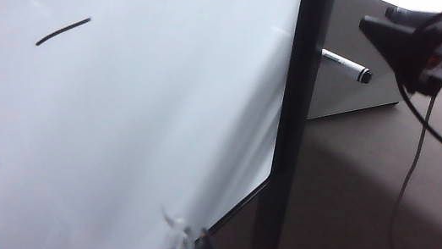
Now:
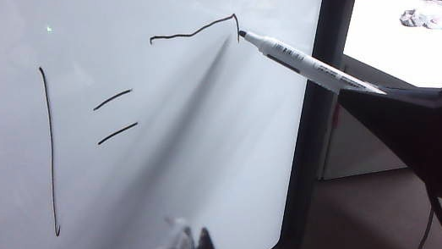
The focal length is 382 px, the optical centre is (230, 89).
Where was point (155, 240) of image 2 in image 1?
[130, 174]
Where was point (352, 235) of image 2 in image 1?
[335, 170]
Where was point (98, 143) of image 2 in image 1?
[37, 43]
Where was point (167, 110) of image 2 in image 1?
[131, 5]
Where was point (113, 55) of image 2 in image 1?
out of view
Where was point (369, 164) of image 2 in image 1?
[351, 102]
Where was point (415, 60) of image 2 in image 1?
out of view
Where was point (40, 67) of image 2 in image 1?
out of view
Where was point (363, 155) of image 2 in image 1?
[346, 93]
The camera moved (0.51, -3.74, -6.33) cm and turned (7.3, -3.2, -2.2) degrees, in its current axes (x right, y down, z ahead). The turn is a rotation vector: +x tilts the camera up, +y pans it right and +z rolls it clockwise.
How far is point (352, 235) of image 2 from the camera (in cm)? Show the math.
Same point in image 1: (335, 170)
Lens distortion: small
Corrected for the turn = (335, 170) rotated by (-7.3, 3.2, 2.2) degrees = (358, 229)
Parallax in x = 358 − 352 = 6 px, too small to triangulate
Depth by eye ≈ 136.5 cm
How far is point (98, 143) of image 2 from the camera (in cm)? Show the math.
Same point in image 1: (37, 43)
Lens distortion: small
Corrected for the turn = (37, 43) rotated by (-7.3, 3.2, 2.2) degrees = (65, 86)
Parallax in y = 86 − 143 = -57 px
Pixels from centre = 86 − 89 = -3 px
Depth = (focal length × move down − pixels from centre × move ahead) ÷ parallax = (382 × (-3.74) − (-3) × (-6.33)) ÷ (-57) = (-1428.68 − 18.99) ÷ (-57) = -1447.67 ÷ (-57) = 25.4 cm
